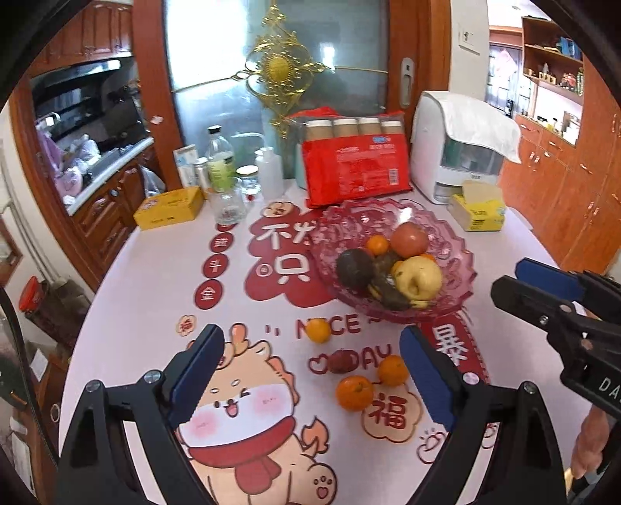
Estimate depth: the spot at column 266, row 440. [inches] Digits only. 8.7
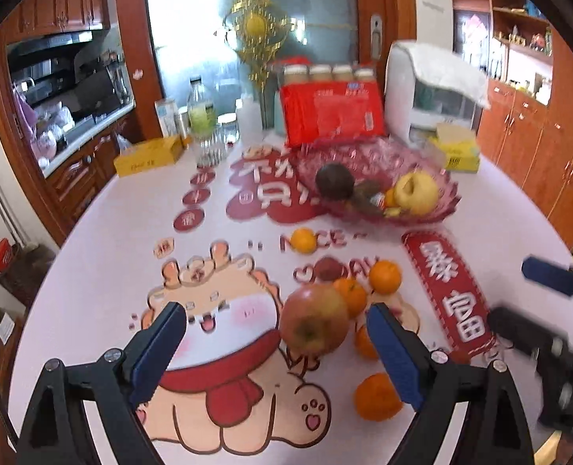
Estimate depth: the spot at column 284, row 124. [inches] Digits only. 20.9
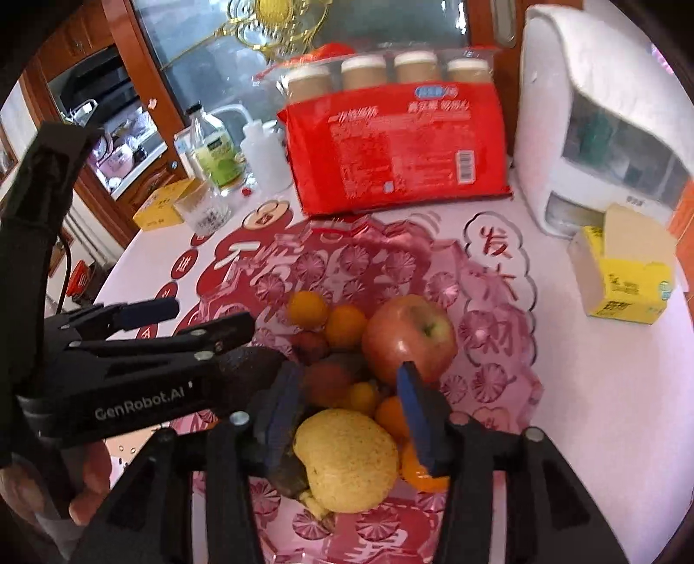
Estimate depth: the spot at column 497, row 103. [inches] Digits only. 8.5
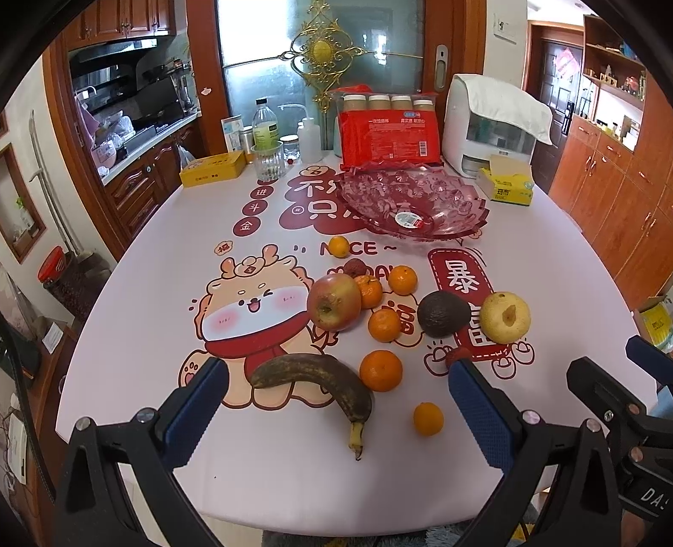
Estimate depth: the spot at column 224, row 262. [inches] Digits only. 16.3
